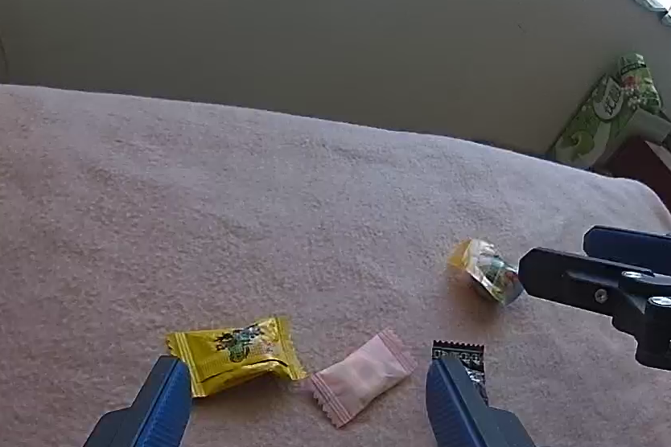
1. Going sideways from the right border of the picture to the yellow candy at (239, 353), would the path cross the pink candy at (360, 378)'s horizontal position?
yes
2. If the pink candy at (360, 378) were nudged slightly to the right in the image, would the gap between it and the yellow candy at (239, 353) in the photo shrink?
no
